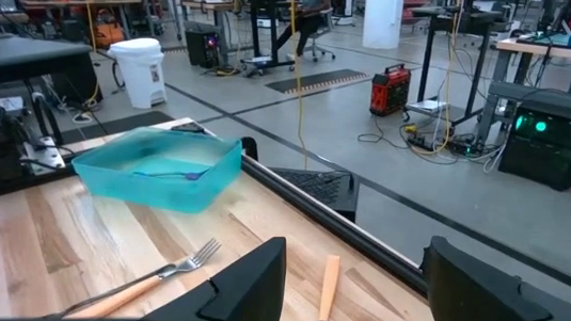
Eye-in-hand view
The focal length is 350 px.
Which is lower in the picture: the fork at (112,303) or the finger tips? The fork at (112,303)
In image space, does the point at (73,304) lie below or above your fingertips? Below
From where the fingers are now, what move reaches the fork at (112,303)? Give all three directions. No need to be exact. Left: 268 millimeters / down: 218 millimeters / forward: 250 millimeters
